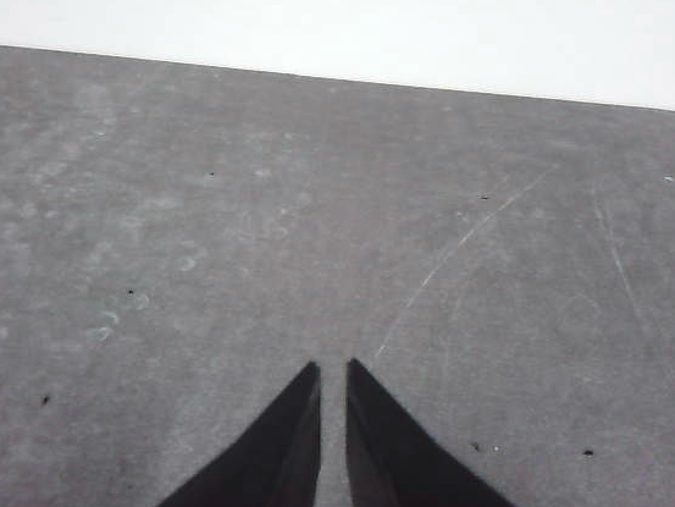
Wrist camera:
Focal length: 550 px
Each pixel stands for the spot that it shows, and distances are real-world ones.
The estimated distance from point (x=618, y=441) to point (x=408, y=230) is 19.1 centimetres.
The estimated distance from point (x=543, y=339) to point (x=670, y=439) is 7.7 centimetres.
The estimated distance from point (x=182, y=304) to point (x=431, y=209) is 21.0 centimetres.
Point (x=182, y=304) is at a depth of 30.8 centimetres.
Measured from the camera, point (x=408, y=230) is 40.0 centimetres away.
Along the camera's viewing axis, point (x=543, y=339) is 31.8 centimetres out.
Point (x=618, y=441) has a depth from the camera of 26.3 centimetres.
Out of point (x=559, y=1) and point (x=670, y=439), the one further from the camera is point (x=559, y=1).
